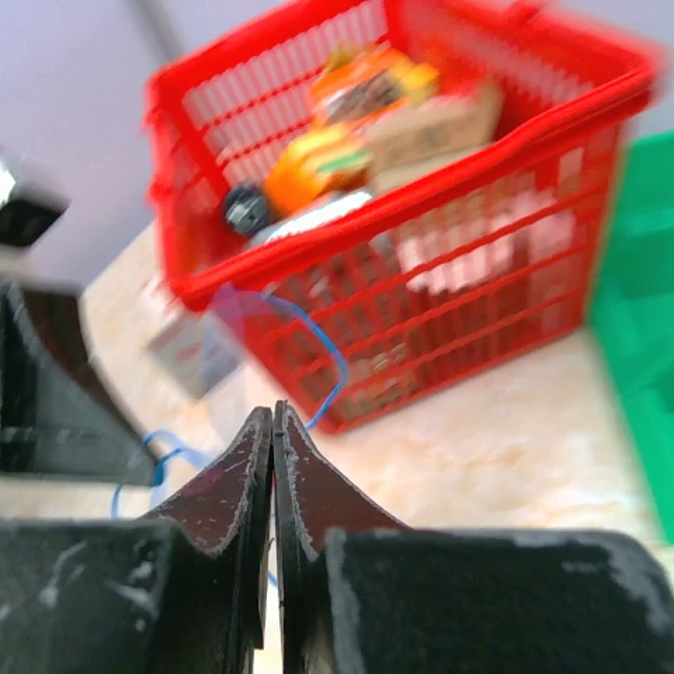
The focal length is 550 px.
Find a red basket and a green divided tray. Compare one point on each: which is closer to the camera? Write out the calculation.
Red basket: pixel (458, 273), depth ≈ 38.5 cm
Green divided tray: pixel (663, 312), depth ≈ 46.7 cm
Comparison: 38.5 < 46.7
Answer: red basket
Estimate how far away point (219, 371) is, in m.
0.609
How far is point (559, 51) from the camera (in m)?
0.371
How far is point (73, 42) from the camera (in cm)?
81.5
